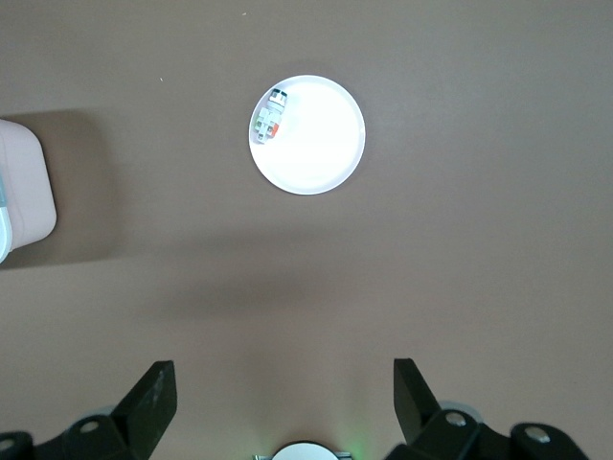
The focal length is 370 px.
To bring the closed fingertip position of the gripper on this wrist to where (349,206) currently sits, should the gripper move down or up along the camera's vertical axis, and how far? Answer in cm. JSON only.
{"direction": "up", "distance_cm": 10.1}

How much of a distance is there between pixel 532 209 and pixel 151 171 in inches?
24.96

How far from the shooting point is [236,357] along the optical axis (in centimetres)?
67.0

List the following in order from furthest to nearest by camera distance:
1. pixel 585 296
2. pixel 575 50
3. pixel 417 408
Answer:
1. pixel 585 296
2. pixel 575 50
3. pixel 417 408

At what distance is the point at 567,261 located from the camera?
0.62 metres

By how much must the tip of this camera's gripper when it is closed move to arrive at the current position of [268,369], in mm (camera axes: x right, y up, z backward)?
(-62, -191, -508)

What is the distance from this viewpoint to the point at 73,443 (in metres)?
0.10

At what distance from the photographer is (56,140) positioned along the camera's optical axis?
615 millimetres

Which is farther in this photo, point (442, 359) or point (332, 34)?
point (442, 359)

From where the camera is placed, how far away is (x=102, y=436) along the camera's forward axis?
3.93 inches

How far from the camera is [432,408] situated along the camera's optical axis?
11.3 cm

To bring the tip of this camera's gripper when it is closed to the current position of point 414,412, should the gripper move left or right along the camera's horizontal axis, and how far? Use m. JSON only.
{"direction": "right", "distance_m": 0.044}

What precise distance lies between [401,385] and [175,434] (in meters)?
0.72

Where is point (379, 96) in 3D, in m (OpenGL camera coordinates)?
(0.112, 0.214, -0.585)

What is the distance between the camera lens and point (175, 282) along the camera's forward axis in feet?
2.13

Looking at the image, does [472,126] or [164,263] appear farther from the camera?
[164,263]

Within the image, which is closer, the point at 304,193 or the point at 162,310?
the point at 304,193

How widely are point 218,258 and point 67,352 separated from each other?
1.131 ft

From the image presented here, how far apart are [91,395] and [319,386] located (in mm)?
432

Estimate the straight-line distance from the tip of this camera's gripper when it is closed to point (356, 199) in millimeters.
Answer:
473

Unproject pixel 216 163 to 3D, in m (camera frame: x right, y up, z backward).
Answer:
(-0.152, 0.113, -0.613)

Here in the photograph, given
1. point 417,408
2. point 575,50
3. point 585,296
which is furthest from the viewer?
point 585,296

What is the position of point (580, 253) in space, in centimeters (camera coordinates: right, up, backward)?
(45.6, -3.7, -61.5)

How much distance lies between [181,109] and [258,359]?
17.74 inches

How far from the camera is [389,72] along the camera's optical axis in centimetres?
57.9

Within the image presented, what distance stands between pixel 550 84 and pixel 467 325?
1.349 ft

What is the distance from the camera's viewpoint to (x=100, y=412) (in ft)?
2.25
